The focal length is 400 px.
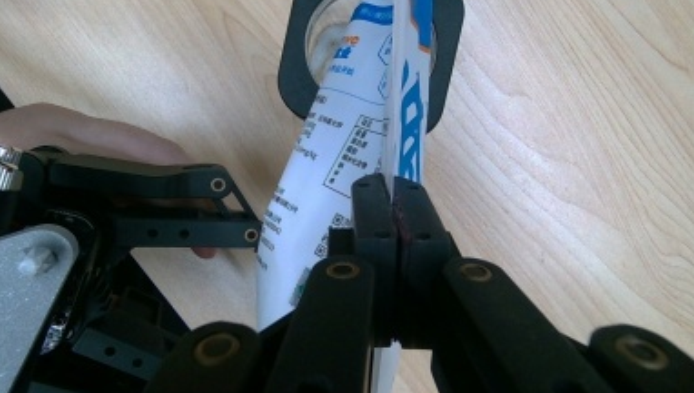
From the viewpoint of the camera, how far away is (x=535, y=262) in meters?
0.261

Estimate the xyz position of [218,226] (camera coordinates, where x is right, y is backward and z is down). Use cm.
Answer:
(-4.6, -14.2, 1.1)

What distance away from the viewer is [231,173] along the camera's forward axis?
252 mm

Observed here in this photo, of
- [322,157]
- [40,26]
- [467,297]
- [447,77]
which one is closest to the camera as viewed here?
[467,297]

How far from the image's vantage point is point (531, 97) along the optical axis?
0.253 m

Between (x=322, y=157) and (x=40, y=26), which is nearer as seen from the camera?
(x=322, y=157)

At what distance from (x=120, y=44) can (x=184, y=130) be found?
0.065 meters

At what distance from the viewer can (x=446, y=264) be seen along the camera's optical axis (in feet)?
0.248

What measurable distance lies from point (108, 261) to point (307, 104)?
3.79 inches

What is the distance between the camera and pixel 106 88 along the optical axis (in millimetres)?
247

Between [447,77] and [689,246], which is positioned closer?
[447,77]

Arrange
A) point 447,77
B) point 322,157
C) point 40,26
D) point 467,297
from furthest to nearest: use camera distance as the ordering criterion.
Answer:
1. point 40,26
2. point 447,77
3. point 322,157
4. point 467,297

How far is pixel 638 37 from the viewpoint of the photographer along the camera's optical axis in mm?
252

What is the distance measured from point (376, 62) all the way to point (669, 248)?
0.264 metres

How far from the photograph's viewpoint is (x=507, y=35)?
250 mm

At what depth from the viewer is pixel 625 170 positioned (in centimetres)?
25.8

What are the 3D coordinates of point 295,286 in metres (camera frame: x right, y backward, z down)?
(-0.016, -0.122, 0.028)

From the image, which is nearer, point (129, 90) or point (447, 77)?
point (447, 77)

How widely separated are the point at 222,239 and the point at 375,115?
7.1 centimetres

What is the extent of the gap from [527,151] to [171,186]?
0.712 ft

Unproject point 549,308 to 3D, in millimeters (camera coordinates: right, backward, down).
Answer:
(137, -264, 75)

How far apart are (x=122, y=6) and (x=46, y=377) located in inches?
8.43

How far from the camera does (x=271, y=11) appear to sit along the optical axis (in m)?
0.246
